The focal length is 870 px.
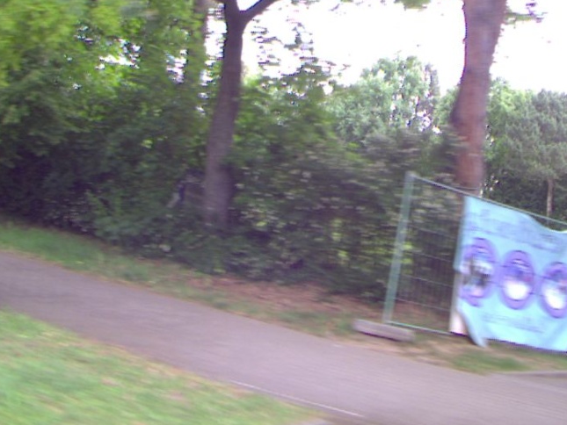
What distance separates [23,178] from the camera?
67.2ft

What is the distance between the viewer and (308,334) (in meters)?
10.3

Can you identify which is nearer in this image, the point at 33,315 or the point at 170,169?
the point at 33,315

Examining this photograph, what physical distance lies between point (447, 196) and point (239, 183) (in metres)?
4.62

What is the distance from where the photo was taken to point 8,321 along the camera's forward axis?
7.69 meters

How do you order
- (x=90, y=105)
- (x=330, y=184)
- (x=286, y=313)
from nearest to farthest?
1. (x=286, y=313)
2. (x=330, y=184)
3. (x=90, y=105)

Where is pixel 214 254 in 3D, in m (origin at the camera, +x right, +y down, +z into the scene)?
(-1.13, 0.64, 14.03)

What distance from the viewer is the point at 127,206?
56.2ft

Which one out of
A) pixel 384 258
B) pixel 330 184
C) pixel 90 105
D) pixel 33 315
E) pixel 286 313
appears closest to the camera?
pixel 33 315

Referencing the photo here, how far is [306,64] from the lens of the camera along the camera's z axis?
13.6 metres

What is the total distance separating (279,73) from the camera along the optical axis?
47.3 feet

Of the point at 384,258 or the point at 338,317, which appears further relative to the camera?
the point at 384,258

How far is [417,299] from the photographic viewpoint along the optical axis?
11.9 meters

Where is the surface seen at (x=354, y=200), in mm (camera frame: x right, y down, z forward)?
(995, -161, 12201)

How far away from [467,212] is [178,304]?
3.88 metres

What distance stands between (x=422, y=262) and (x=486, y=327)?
3.96 feet

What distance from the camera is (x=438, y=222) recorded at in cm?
1149

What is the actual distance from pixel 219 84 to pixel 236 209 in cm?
204

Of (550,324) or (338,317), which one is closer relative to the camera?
(338,317)

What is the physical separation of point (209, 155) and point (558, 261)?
5.79 metres

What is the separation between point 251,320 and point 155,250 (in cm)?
480

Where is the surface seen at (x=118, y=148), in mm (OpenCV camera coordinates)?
(-3237, -1209, 17049)

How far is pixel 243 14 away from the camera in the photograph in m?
13.9
